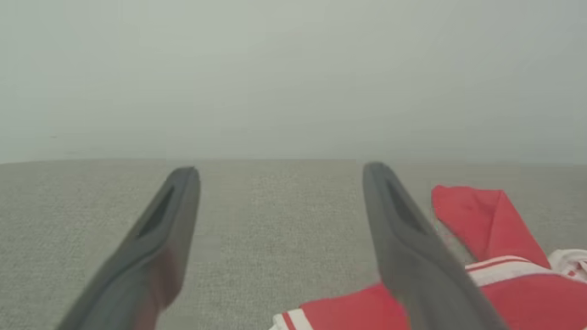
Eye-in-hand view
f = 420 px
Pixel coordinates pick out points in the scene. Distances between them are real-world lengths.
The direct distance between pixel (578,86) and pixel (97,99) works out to 788 mm.
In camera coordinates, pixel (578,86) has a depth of 682 mm.
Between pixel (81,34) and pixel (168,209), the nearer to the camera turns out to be pixel (168,209).
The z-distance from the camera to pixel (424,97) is 675 mm.
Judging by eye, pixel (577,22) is 630 mm from the camera.
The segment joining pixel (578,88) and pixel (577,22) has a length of 115 mm.
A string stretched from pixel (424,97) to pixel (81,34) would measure 534 mm.
